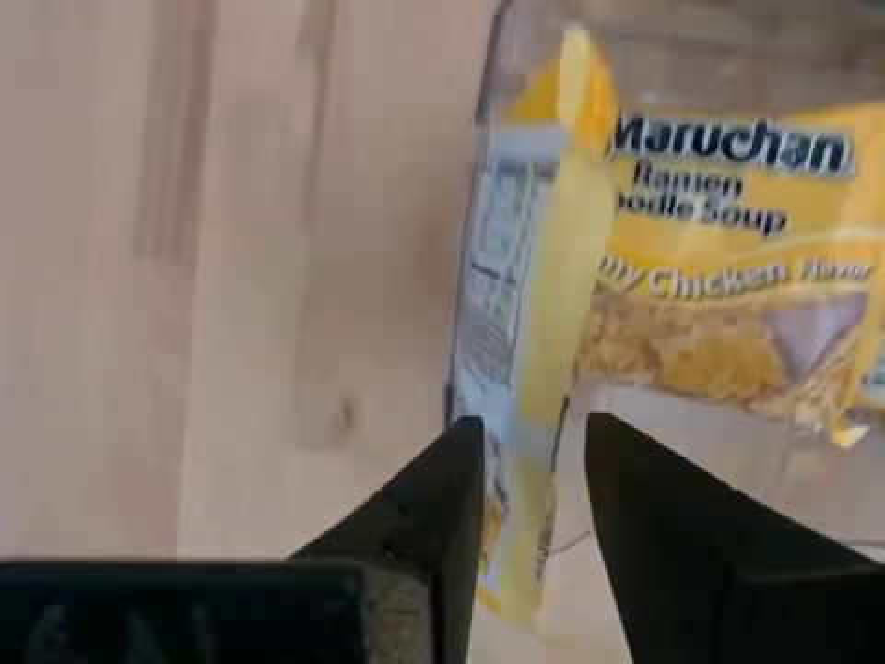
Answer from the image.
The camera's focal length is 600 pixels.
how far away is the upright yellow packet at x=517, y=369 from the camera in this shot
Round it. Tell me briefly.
The upright yellow packet at x=517, y=369 sits about 5 in away.
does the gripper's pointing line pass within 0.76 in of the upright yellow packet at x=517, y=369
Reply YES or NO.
YES
